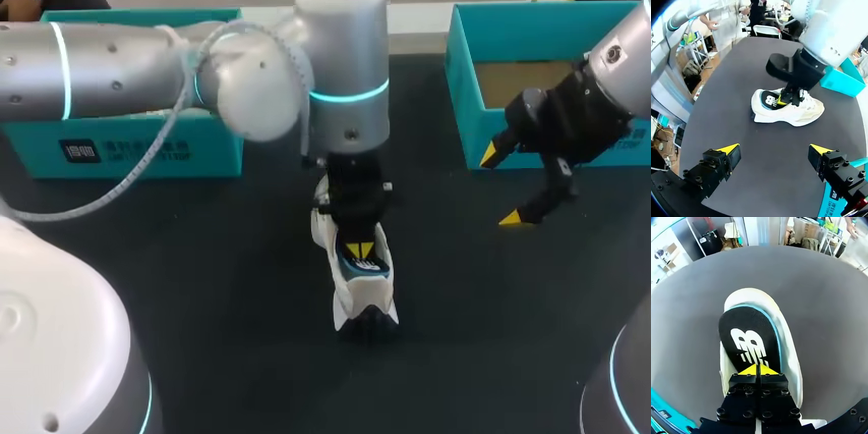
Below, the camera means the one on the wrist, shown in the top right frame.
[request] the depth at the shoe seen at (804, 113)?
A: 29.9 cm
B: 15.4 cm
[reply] A
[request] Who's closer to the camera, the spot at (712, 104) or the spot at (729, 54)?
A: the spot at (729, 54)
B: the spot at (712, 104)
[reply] B
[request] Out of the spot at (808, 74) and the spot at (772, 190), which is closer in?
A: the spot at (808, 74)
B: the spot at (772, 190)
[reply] A
